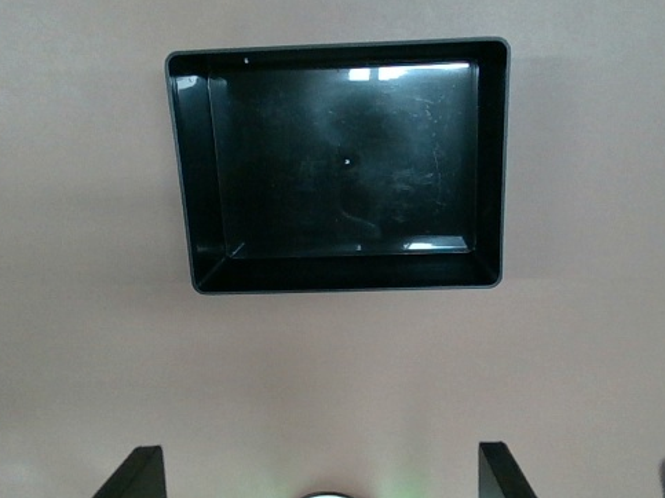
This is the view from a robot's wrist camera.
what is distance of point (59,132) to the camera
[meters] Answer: Point (59,132) sits about 0.629 meters away.
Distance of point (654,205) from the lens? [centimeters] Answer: It's roughly 59.0 centimeters from the lens.
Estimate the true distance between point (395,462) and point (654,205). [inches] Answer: ~18.0 inches
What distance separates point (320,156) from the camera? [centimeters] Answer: It's about 61.2 centimeters away.
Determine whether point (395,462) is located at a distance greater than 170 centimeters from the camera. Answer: no
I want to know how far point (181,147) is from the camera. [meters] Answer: 0.530 meters.
